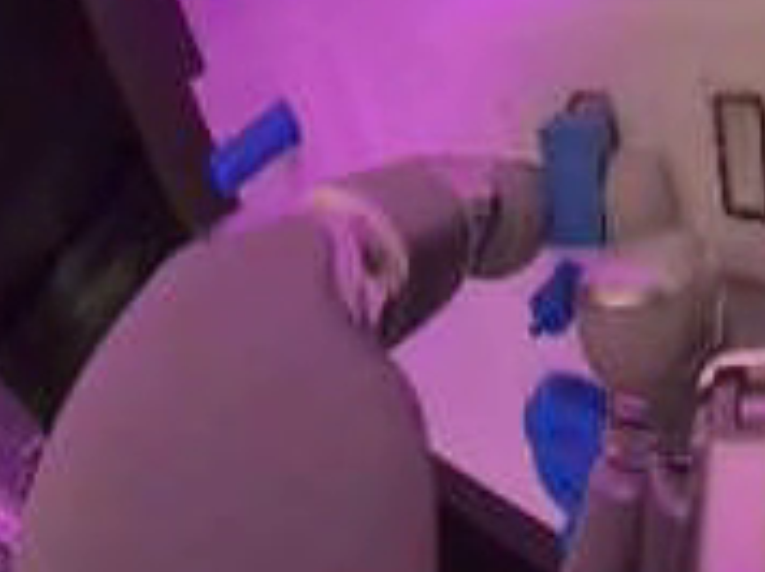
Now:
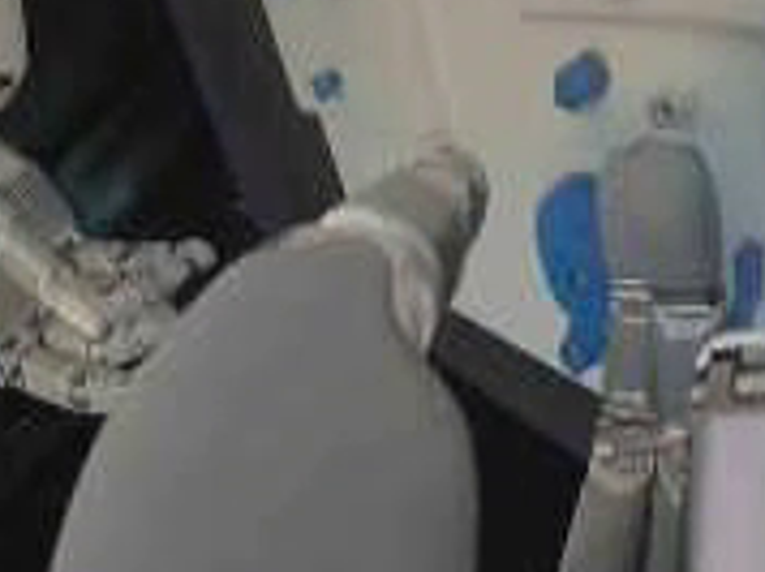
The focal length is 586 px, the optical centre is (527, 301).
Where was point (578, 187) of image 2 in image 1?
[566, 389]
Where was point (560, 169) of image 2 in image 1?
[546, 371]
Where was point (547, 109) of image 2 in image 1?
[526, 317]
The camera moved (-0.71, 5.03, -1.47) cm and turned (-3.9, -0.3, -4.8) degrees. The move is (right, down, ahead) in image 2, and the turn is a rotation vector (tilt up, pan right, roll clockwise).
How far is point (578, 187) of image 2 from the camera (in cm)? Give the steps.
In image 1: (566, 389)
Lens distortion: too large to triangulate
Depth: about 22.6 cm
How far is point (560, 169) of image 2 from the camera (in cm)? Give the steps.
In image 1: (546, 371)
Lens distortion: too large to triangulate
Depth: about 23.8 cm
